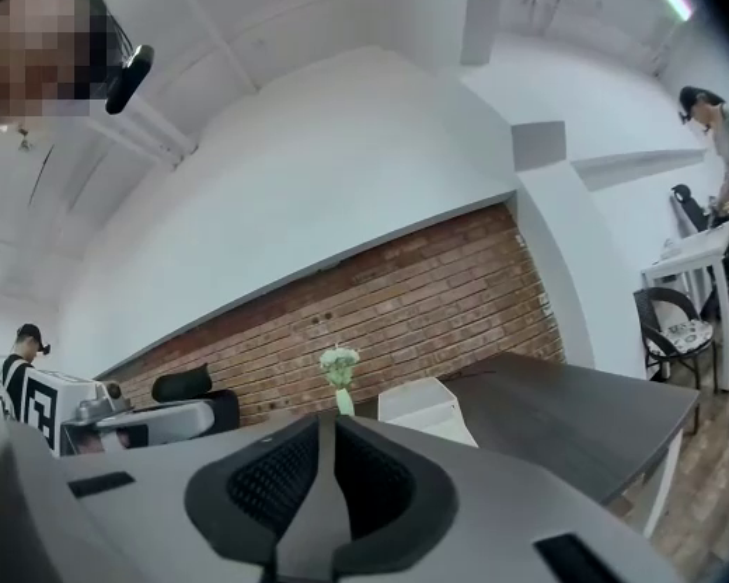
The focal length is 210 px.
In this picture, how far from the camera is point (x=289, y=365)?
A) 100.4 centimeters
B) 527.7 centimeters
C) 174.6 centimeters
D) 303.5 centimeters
A

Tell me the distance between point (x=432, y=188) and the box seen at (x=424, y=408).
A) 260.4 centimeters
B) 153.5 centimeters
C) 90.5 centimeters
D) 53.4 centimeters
C

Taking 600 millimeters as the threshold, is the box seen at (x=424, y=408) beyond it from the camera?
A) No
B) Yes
A

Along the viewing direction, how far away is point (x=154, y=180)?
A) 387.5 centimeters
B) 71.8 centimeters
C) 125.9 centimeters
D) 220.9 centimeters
C

